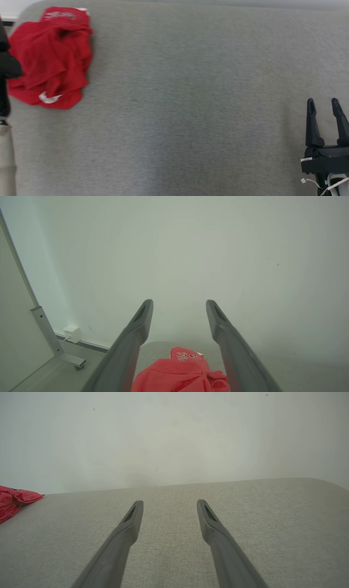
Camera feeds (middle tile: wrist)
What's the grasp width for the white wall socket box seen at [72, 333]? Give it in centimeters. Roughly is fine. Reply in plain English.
For the white wall socket box seen at [72, 333], the width is 10 centimeters.
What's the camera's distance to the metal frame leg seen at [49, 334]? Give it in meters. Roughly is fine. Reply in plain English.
The camera is separated from the metal frame leg seen at [49, 334] by 0.67 meters.
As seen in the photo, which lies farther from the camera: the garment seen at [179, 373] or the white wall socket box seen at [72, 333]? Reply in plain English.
In this photo, of the garment seen at [179, 373] and the white wall socket box seen at [72, 333], the more distant one is the white wall socket box.
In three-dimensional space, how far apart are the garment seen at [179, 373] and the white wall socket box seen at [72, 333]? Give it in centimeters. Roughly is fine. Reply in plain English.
The real-world distance between the garment seen at [179, 373] and the white wall socket box seen at [72, 333] is approximately 87 centimeters.
